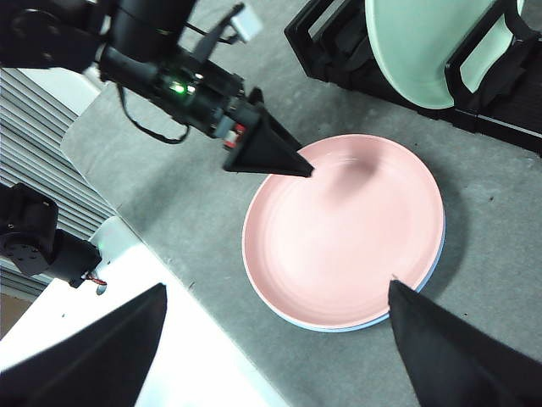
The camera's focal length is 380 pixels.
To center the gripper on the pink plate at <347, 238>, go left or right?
right
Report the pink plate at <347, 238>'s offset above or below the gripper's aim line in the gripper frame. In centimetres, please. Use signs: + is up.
-10.1
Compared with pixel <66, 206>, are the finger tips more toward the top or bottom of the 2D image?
bottom
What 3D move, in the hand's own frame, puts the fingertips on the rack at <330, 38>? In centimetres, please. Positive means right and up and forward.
[6.4, 8.9, 40.1]
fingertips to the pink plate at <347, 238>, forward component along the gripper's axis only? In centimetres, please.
24.0
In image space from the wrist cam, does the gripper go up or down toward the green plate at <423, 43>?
up
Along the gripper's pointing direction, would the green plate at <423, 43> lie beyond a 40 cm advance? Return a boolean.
false
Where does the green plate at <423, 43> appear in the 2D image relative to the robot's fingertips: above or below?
above
